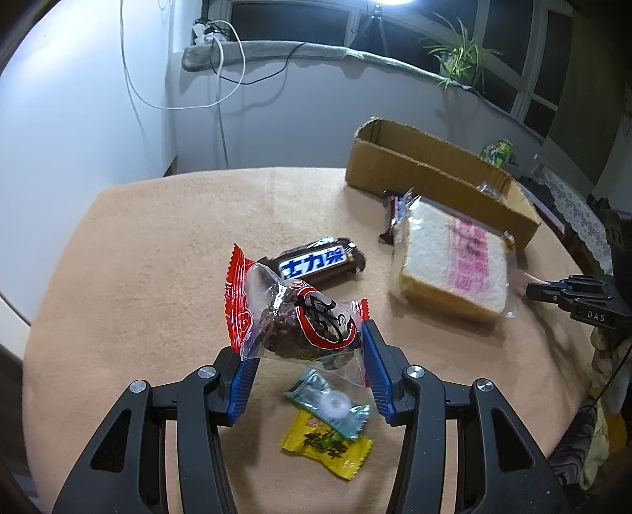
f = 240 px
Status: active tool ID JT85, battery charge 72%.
Where along the depth axis is the tabletop at column 158, row 245, counting from the camera? Measure in inches. Use a full sentence. Answer: From the viewpoint of this photo, the tabletop at column 158, row 245 is 7.3 in away.
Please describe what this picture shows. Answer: A gripper with blue-tipped fingers holds a clear and red wrapped item above a tan-covered table bearing packaged snacks, a packet of sliced bread and an open cardboard box, with a windowsill and a potted plant in the background.
Looking at this photo, is pixel column 352, row 97 farther from the camera than pixel column 262, row 179? Answer: Yep.
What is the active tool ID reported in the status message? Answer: The active tool ID is JT85.
Is pixel column 221, row 282 less than 5 in from the camera? Answer: Nope.
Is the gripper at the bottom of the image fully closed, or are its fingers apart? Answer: The gripper's fingers are apart, with a wrapped item between them.
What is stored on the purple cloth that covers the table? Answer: The table covering is not purple; it is tan or light brown, and several packaged snacks and a cardboard box rest on it.
